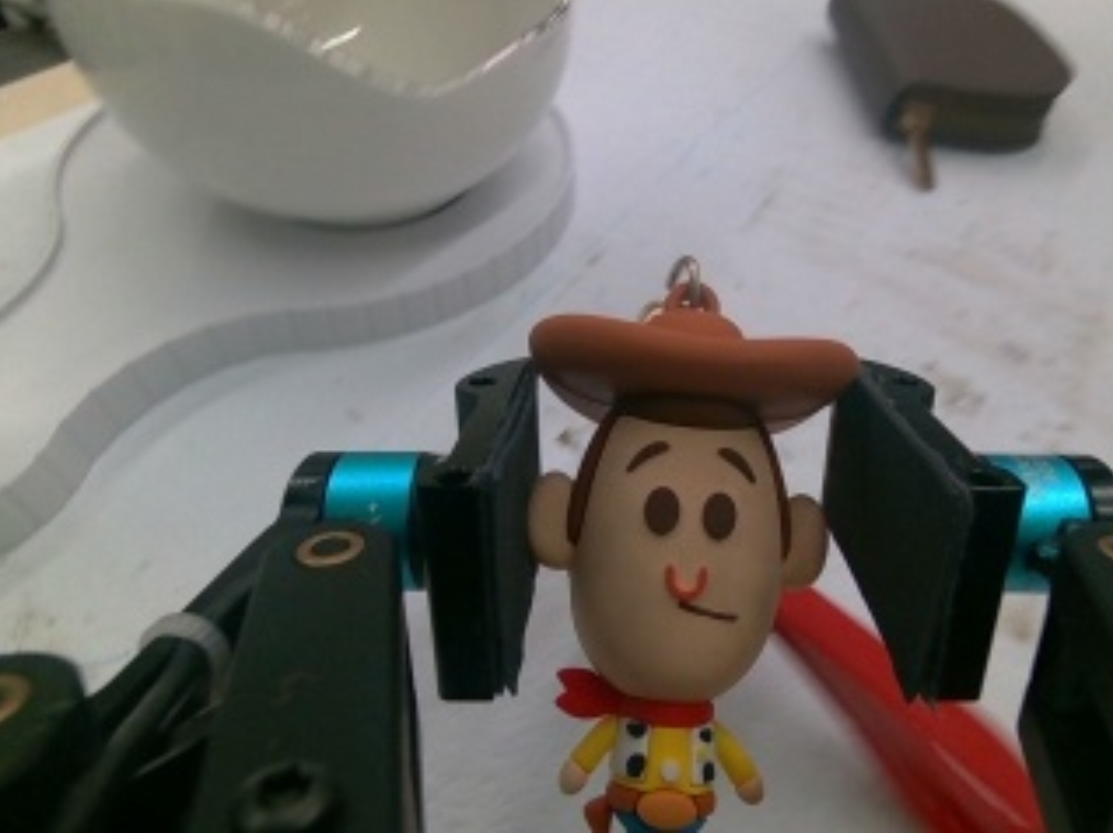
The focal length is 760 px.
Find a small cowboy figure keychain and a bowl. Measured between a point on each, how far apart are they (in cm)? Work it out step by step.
Small cowboy figure keychain: pixel (677, 533), depth ≈ 8.1 cm
Bowl: pixel (334, 106), depth ≈ 17.7 cm
Difference in the image plane ≈ 11.2 cm
Depth difference = 17.7 − 8.1 = 9.6 cm
Straight-line distance = √(difference in the image plane² + depth difference²) = √(11.2² + 9.6²) = 14.8 cm
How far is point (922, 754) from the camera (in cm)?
14.8
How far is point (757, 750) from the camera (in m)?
0.155
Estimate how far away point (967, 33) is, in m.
0.330
